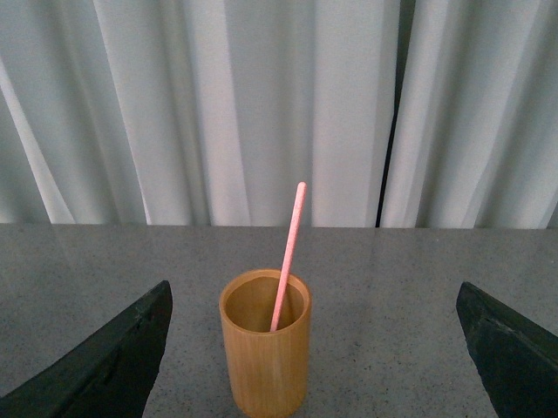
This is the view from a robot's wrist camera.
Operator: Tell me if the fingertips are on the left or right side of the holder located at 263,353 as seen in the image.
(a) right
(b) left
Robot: a
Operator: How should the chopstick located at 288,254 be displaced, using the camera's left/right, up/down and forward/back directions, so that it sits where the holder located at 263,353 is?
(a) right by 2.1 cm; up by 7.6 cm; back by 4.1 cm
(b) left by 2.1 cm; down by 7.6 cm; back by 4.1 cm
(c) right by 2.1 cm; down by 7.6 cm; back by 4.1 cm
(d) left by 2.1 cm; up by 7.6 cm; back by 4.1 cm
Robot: b
